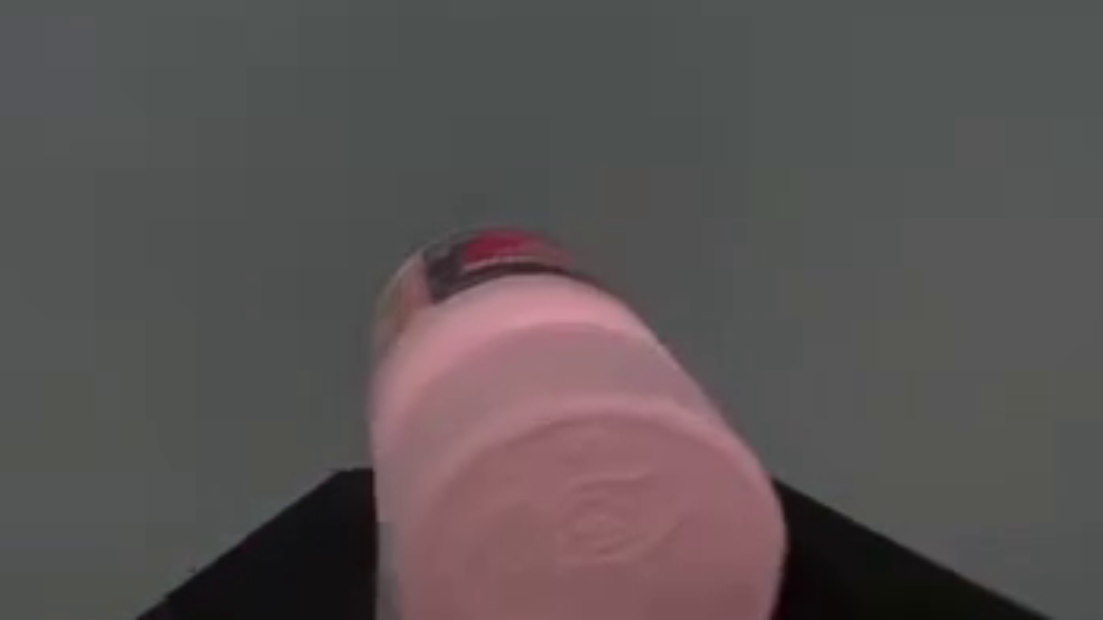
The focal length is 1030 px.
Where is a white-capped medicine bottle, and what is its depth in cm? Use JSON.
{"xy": [576, 551], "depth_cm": 8.6}
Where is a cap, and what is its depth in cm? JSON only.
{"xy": [703, 447], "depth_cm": 8.3}
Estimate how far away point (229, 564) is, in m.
0.083
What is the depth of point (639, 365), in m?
0.089
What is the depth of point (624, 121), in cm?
13.7
